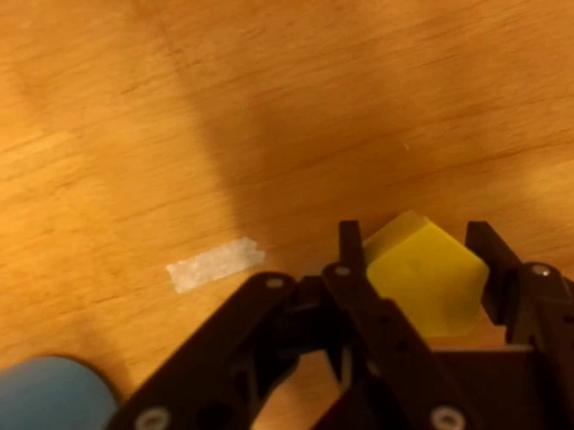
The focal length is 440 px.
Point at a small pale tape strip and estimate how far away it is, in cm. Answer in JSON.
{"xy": [228, 258], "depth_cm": 18.6}
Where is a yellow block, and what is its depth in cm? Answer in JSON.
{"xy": [427, 272], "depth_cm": 14.7}
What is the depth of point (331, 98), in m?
0.179
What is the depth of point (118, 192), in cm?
18.4
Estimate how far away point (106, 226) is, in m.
0.185
